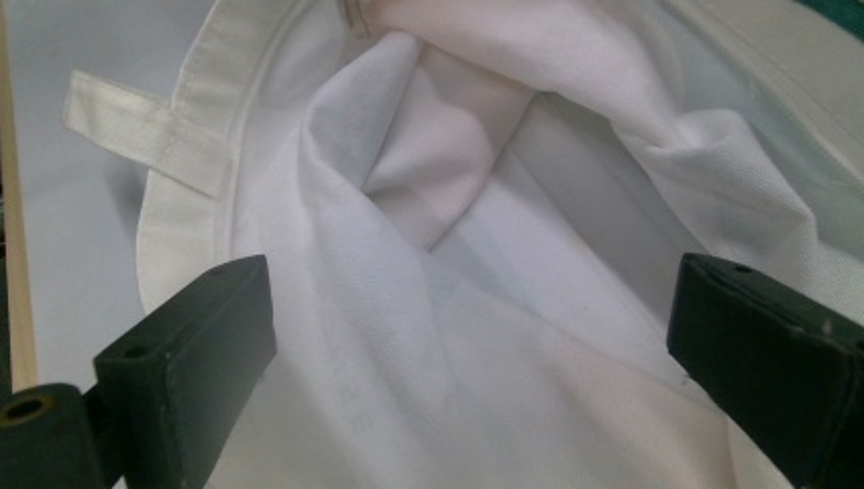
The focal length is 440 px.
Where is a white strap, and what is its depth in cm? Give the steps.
Position in the image: (127, 119)
Edge pixels: (70, 94), (227, 167)
Apparent size = √((227 − 70)² + (167 − 94)²) = 173 px
Real size ≈ 6.6 cm
Distance = focal length × real size / apparent size = 440 × 6.6 / 173 = 16.8 cm
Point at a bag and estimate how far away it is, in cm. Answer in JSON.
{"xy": [471, 157], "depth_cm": 19.5}
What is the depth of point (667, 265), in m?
0.159
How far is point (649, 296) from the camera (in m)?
0.158
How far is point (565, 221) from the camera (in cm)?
17.7
